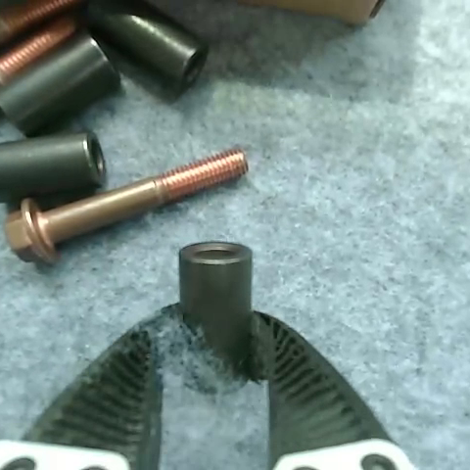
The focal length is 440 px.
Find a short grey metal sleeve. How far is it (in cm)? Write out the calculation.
Position in the image: (76, 73)
Endpoints: (9, 120), (105, 56)
Size in the image = √((105 − 9)² + (120 − 56)²) = 115 px
Actual size ≈ 3.4 cm
Depth = focal length × actual size / size in the image = 440 × 3.4 / 115 = 13.0 cm
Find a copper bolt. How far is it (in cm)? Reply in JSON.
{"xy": [32, 230], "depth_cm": 12.7}
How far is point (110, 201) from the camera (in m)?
0.13
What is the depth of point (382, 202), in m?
0.15
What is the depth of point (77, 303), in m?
0.14
